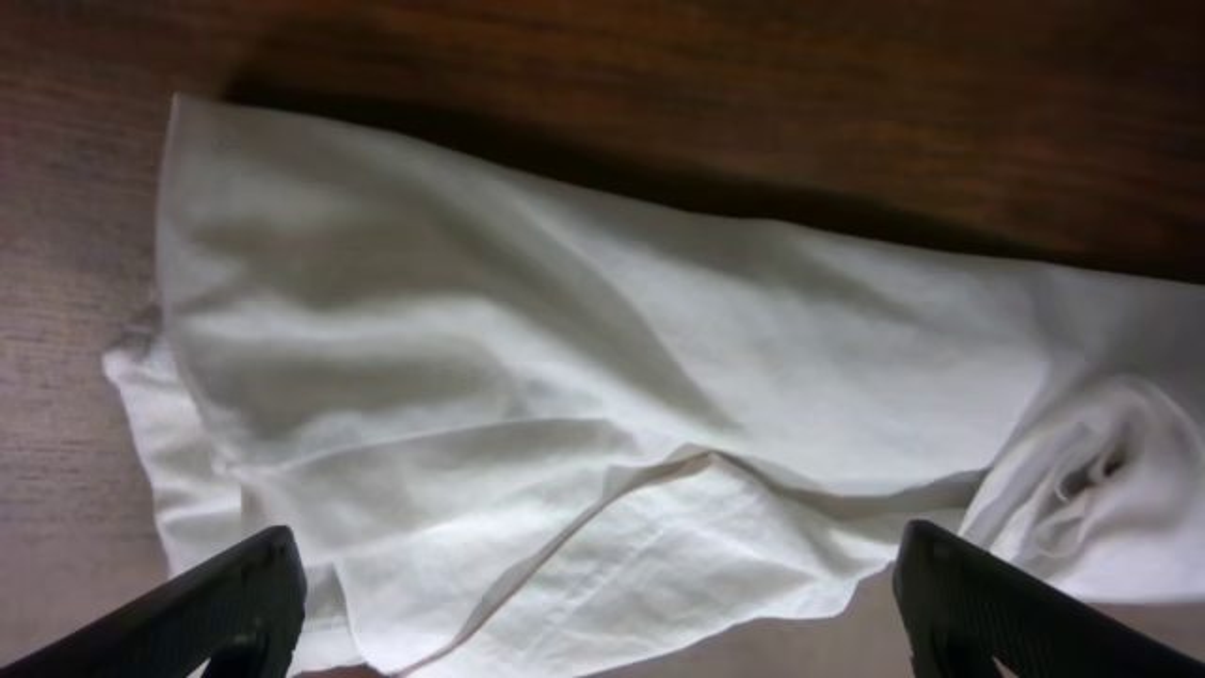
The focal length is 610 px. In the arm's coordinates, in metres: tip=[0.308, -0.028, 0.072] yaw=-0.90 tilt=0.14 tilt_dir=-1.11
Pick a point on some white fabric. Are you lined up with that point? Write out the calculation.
White fabric: at (595, 413)
Going straight down, the gripper lands at: (565, 354)
Gap right in the picture ≈ 0.008 m
Gap up in the picture ≈ -0.020 m
Picture right, in the arm's axes = (cos(yaw), sin(yaw)) = (cos(-0.90), sin(-0.90)) = (0.622, -0.783)
Picture up, in the arm's axes = (-sin(yaw), cos(yaw)) = (0.783, 0.622)
Move = gap right × picture right + gap up × picture up = 0.008 × (0.622, -0.783) + (-0.020) × (0.783, 0.622) = (-0.011, -0.019) m
New position = tip + move = (0.308, -0.028) + (-0.011, -0.019) = (0.297, -0.047) m
Distance to move = √((-0.011)² + (-0.019)²) = 0.022 m
Lined up (within 0.02 m)? 0.022 ≥ 0.02, so no
